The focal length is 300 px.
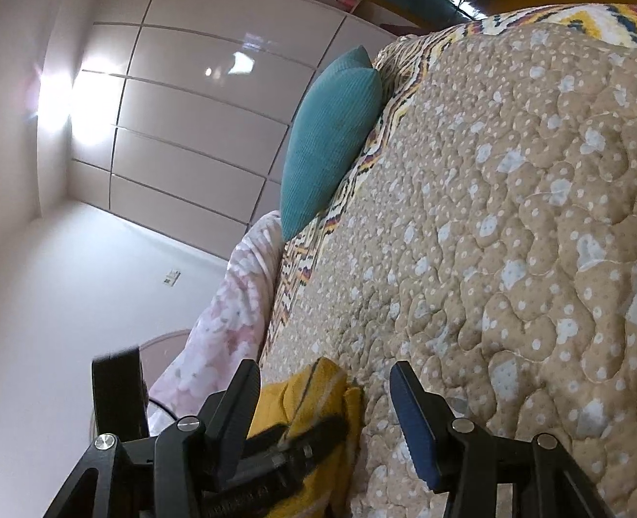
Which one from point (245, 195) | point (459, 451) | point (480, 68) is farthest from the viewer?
point (245, 195)

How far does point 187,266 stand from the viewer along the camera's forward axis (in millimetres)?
2299

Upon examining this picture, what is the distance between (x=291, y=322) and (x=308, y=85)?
1660 mm

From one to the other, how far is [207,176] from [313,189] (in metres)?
1.76

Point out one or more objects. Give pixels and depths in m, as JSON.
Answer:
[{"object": "yellow garment", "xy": [300, 414], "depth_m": 0.169}, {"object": "quilt", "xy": [548, 244], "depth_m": 0.087}]

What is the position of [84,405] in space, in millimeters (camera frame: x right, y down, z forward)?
(-1397, 811, 1207)

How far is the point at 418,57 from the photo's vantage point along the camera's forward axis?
391 millimetres

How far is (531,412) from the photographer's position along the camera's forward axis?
67 mm

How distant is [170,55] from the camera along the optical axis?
5.021ft

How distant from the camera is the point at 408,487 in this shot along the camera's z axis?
100mm

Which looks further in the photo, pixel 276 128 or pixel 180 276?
pixel 180 276

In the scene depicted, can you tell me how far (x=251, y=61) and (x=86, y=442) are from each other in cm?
246.9

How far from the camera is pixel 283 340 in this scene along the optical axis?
1.719 feet

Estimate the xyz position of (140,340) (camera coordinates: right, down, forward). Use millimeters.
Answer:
(-1183, 506, 1682)

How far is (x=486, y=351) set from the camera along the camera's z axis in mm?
99

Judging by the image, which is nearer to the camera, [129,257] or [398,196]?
[398,196]

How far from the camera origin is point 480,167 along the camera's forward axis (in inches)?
5.79

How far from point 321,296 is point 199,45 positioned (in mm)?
2013
